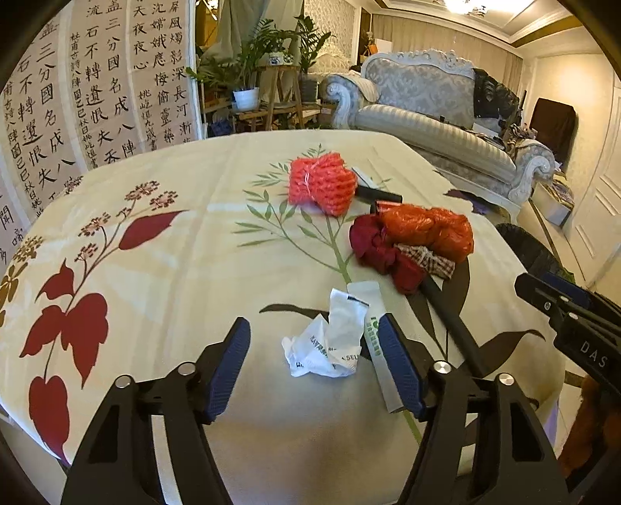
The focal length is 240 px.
Prompt: Say the depth of the orange plastic bag located at (431, 229). I need it in millimetres. No need to be exact.
Response: 169

Prompt: How much distance separates the camera from the spot at (212, 438)? I need it in millimetres. No need to be exact.
Response: 92

Prompt: i need the depth for the spot at (447, 117)
I need it in millimetres. No need to be exact.
Response: 1589

Prompt: Depth to the cream floral tablecloth located at (174, 272), please. I need it in millimetres. No need to be exact.
Response: 168

Prompt: Give the depth of the spot at (139, 197) relative to the camera. I need it in millimetres. No need to be exact.
Response: 249

Prompt: Work out which of the spot at (448, 378) and the spot at (304, 155) is closer to the camera.
Response: spot at (448, 378)

Prompt: distance the cream floral tablecloth located at (174, 272) and the orange plastic bag located at (431, 229)
I need it in millimetres. No need to be exact.
Response: 206

Prompt: Please compute the straight-line distance between the spot at (448, 378) and the spot at (226, 131). I need it in millimetres. No need to be exact.
Response: 1741

